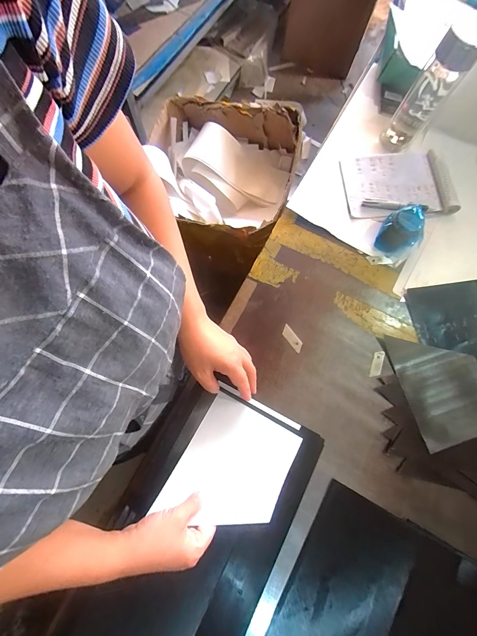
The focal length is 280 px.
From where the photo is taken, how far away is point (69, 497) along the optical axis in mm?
196

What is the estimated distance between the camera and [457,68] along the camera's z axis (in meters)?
0.443

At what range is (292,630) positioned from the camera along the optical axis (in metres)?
0.375

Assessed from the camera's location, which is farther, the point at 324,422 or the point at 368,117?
the point at 368,117

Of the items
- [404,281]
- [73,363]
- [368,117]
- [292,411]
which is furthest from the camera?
[368,117]

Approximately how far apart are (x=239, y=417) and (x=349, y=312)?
26.2 centimetres

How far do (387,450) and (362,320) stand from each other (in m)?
0.211

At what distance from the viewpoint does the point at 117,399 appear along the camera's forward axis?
0.653 ft

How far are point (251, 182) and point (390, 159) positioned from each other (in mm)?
544

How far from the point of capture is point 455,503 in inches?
16.28

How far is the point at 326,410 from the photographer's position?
0.441m

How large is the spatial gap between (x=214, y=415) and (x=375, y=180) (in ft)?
1.809

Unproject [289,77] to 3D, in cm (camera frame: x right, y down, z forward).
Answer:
(36.0, -168.2, 194.5)

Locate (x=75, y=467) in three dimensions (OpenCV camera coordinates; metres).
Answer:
(-0.113, 0.104, 0.193)

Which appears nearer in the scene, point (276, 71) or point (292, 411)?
point (292, 411)

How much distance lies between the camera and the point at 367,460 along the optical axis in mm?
431

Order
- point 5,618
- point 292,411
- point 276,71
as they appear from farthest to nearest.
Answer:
1. point 276,71
2. point 5,618
3. point 292,411

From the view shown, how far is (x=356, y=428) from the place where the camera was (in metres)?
0.441

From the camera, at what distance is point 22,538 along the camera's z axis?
173 millimetres

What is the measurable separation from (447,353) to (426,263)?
166 millimetres

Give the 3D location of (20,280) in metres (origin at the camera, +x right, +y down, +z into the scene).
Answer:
(-0.108, -0.019, 0.139)

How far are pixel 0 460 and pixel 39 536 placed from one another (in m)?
0.071

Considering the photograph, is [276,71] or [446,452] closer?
[446,452]
